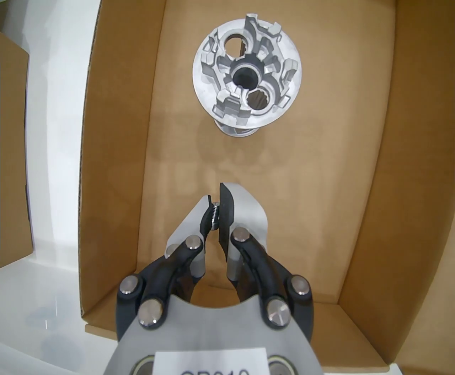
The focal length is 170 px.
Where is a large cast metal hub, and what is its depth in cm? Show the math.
Pixel: (247, 93)
Edge pixels: (199, 102), (294, 45)
Size in the image = √((294 − 199)² + (102 − 45)²) = 111 px
Physical size ≈ 6.0 cm
Depth = focal length × physical size ÷ size in the image = 170 × 6.0 ÷ 111 = 9.2 cm
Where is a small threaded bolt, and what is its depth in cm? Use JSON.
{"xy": [213, 212], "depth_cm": 11.8}
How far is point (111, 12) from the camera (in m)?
0.088
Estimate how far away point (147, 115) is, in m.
0.146
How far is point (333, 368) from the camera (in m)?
0.102
